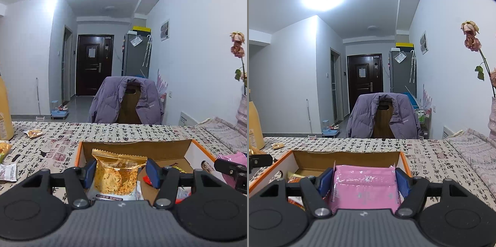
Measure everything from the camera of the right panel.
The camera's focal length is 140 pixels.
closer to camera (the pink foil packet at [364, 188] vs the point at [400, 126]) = The pink foil packet at [364, 188]
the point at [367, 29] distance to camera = 3.4 m
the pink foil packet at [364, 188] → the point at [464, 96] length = 1.2 m
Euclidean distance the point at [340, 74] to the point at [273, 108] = 2.1 m
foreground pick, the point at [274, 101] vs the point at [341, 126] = The point at [274, 101]
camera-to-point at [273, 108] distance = 2.7 m
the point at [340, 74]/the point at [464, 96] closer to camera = The point at [464, 96]
